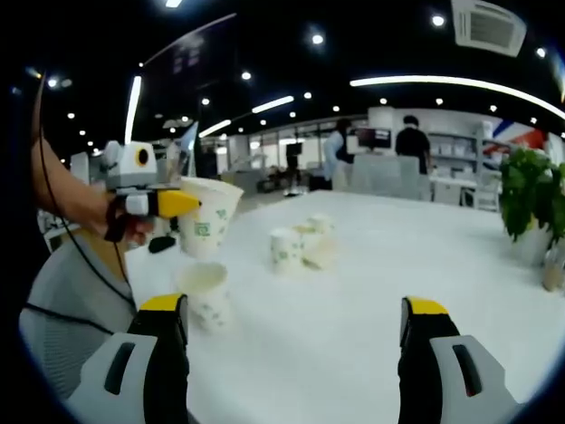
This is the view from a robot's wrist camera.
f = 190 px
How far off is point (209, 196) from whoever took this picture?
Point (209, 196) has a depth from the camera of 17.9 cm.
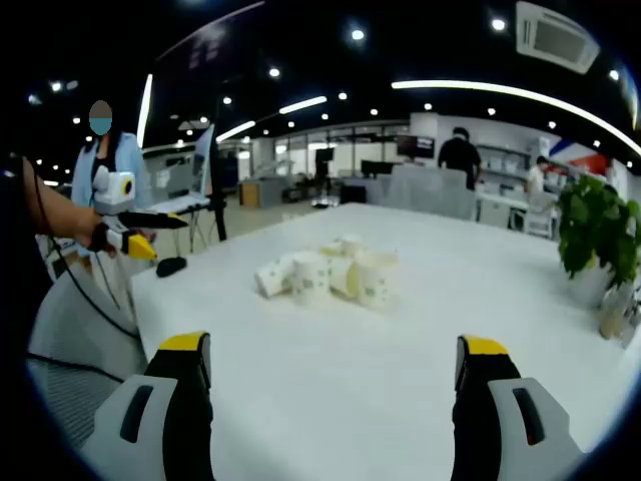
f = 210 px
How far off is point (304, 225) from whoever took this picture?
Point (304, 225) has a depth from the camera of 82.7 cm.
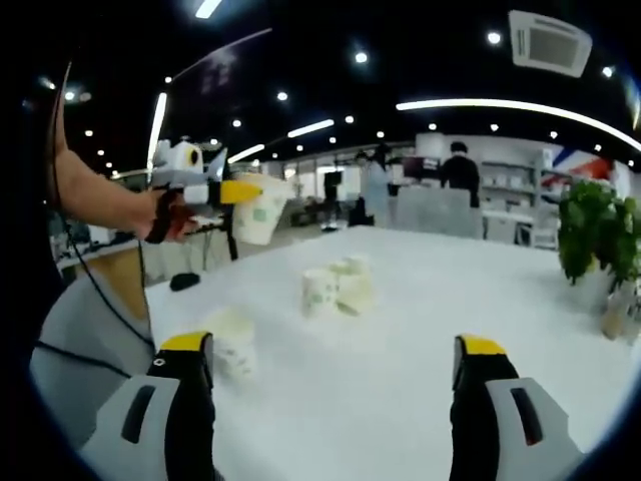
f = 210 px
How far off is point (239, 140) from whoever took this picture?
Point (239, 140) has a depth from the camera of 491.7 cm.
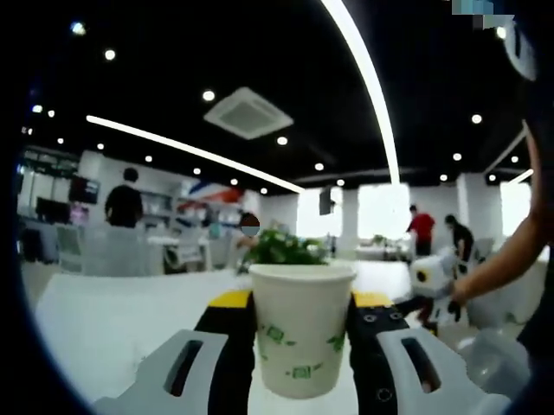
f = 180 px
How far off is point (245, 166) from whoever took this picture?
Point (245, 166) has a depth from the camera of 452.6 cm.
